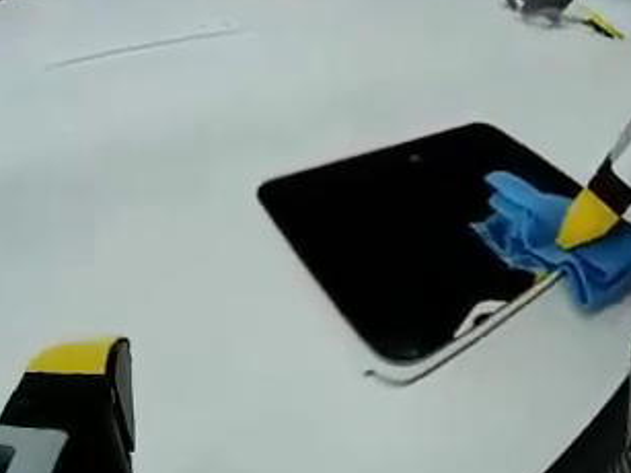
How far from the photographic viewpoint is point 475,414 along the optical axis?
7.41 inches

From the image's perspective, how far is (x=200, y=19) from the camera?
0.611 metres

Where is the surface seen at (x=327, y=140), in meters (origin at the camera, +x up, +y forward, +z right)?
(0.079, 0.358, 0.010)

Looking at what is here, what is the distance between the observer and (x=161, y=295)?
0.237 m

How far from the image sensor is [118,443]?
0.255 feet

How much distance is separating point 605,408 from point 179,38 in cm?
62.0

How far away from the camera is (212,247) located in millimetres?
265

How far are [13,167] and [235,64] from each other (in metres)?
0.279

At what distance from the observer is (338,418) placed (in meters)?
0.190

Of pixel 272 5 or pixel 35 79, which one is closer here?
pixel 35 79

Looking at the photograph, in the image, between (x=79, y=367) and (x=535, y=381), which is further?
(x=535, y=381)

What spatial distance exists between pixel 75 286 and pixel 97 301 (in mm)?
21

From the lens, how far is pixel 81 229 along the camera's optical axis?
0.269 m

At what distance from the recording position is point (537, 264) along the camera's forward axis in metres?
0.251

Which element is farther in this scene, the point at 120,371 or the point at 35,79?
the point at 35,79

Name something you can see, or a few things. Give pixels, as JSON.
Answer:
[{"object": "mirror", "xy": [389, 225]}]

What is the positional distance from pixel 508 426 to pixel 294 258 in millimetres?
152

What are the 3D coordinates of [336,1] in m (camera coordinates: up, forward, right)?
(0.431, 0.722, 0.029)
